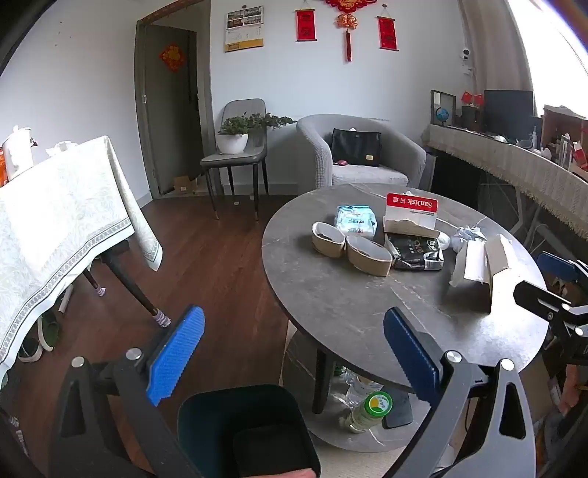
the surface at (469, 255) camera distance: 198 mm
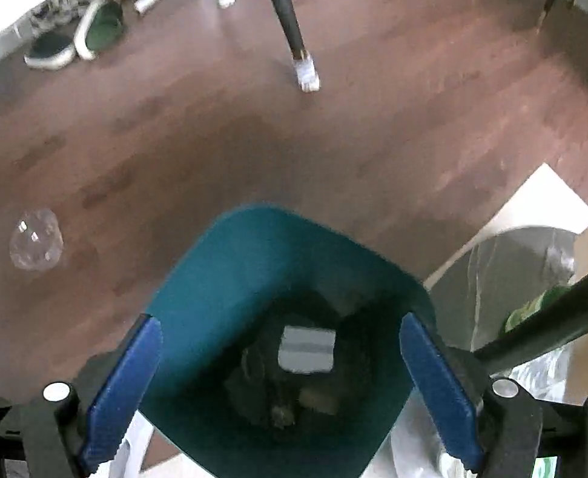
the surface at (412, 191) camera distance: 661 mm
